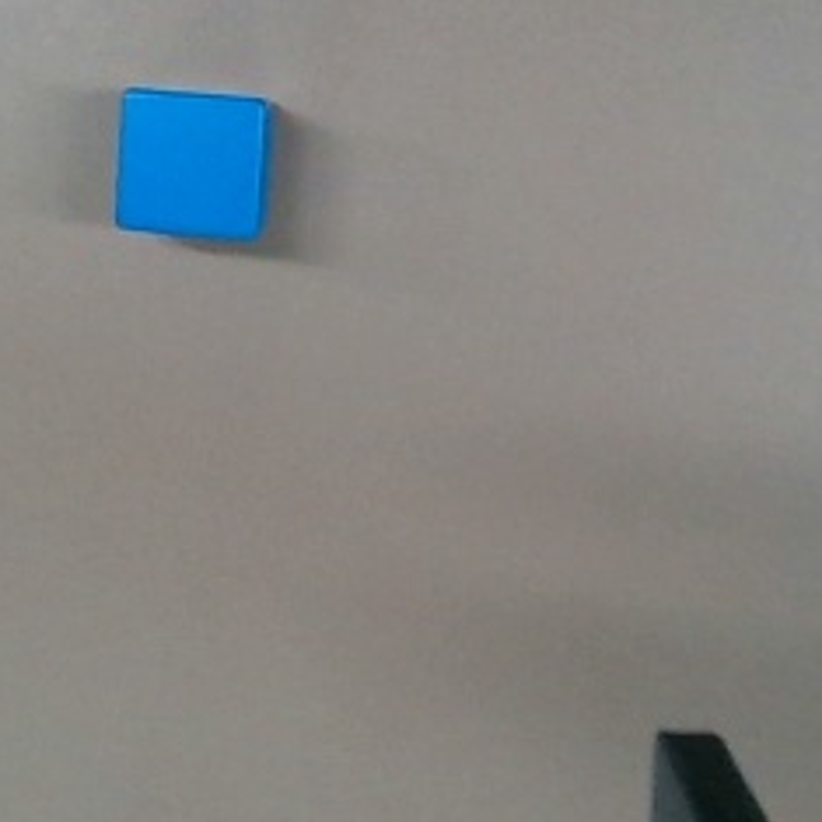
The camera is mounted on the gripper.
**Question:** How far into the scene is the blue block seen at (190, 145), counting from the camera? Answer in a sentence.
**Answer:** The z-distance from the camera to the blue block seen at (190, 145) is 18.3 inches.

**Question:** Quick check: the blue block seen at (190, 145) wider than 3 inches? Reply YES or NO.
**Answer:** NO

